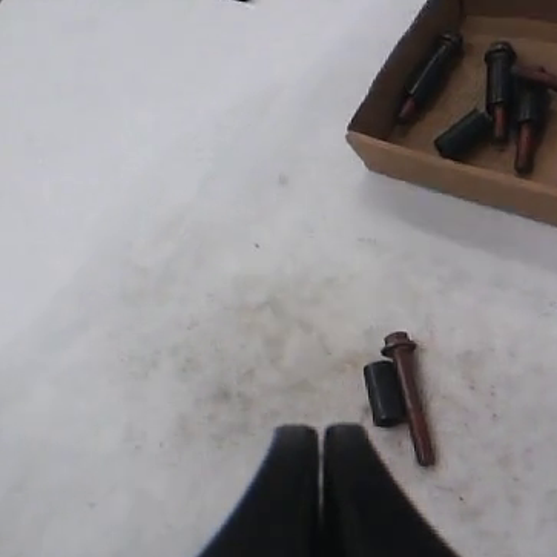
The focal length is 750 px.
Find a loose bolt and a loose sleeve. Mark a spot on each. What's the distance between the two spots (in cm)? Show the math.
Loose bolt: at (411, 404), depth ≈ 40.8 cm
Loose sleeve: at (381, 393), depth ≈ 41.3 cm
Difference across the image ≈ 1.7 cm
Depth difference = 41.3 - 40.8 = 0.5 cm
Distance = √(difference across the image² + depth difference²) = √(1.7² + 0.5²) = 1.8 cm
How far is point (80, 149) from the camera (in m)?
0.639
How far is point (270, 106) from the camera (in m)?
0.576
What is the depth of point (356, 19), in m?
0.586
